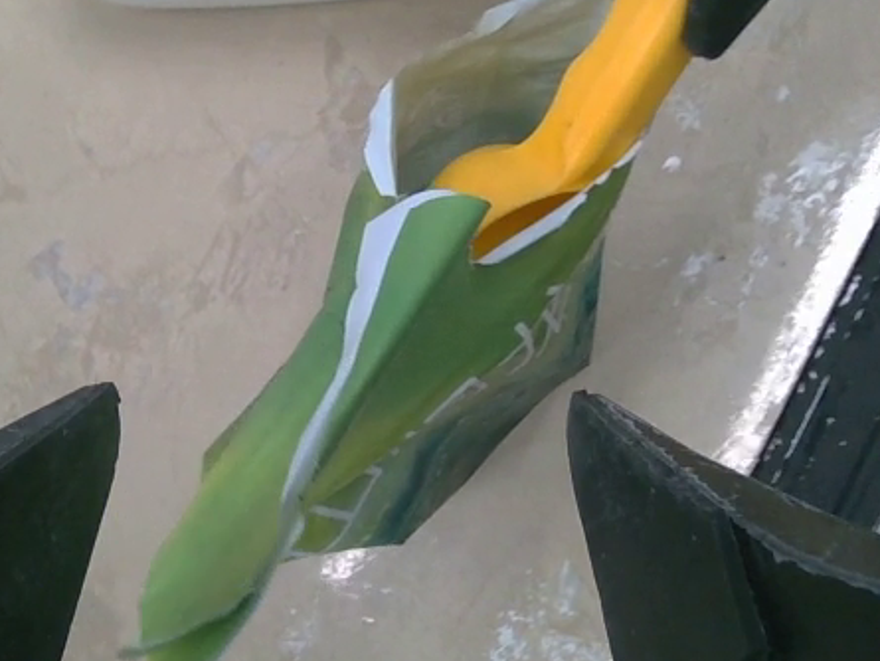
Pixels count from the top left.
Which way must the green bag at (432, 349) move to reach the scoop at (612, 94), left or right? Right
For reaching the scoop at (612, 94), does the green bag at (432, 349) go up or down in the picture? Up
